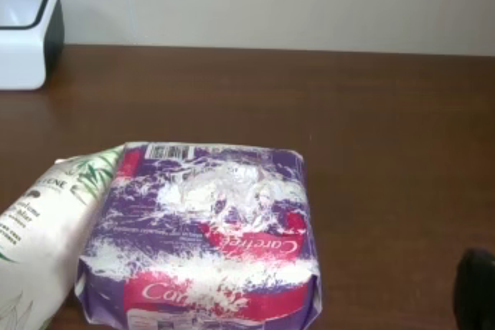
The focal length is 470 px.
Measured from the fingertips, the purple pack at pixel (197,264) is 6 inches away.
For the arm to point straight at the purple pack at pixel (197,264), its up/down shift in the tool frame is 4 inches down.
